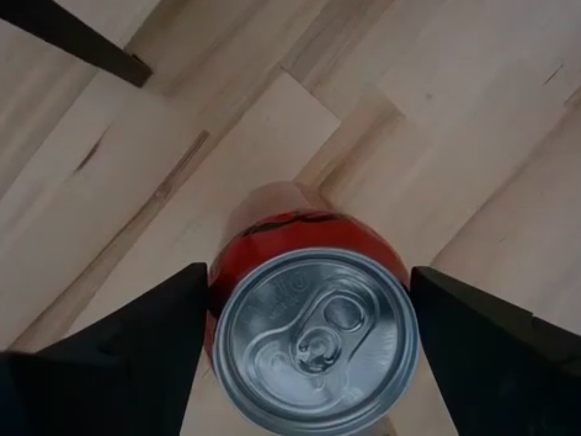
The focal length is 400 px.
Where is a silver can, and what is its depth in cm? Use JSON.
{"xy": [314, 355], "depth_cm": 10.0}
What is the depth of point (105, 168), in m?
0.21
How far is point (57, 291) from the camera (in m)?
0.22
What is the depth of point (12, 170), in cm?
20.3
